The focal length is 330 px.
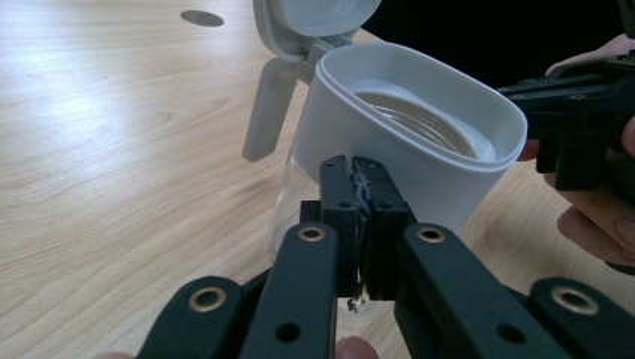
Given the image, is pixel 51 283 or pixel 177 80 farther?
pixel 177 80

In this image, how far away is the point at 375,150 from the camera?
0.095 metres

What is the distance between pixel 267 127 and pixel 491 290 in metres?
0.146

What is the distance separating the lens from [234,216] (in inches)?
7.29

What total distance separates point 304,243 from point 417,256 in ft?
0.077

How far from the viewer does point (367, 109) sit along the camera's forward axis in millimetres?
91

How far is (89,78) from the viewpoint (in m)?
0.241

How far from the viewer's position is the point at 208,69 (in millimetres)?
300

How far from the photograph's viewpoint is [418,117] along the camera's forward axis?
0.142m

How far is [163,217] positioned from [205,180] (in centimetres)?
3.6

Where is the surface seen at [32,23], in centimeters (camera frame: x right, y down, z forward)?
(-24.4, -13.4, 27.7)

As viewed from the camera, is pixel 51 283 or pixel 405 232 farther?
pixel 51 283

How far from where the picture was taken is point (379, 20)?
0.640 metres

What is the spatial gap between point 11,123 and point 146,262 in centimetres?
13.0

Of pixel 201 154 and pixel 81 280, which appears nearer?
pixel 81 280

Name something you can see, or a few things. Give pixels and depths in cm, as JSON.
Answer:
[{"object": "jar", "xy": [420, 142], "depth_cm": 8.8}]

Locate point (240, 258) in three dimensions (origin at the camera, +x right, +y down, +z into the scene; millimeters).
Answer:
(-40, 40, 167)

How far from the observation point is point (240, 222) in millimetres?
183
